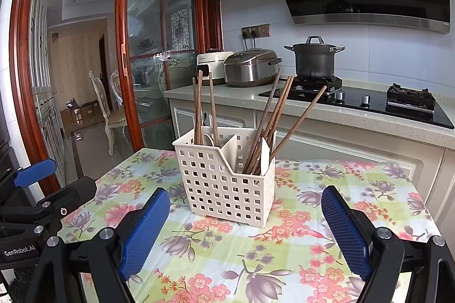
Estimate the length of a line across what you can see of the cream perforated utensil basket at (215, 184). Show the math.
Real size: about 16.1 cm
Edges: (221, 218), (224, 127)
Apparent size = sqrt((224 - 221)^2 + (218 - 127)^2) = 91 px
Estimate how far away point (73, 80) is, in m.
3.927
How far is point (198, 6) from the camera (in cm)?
150.9
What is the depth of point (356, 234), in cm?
7.2
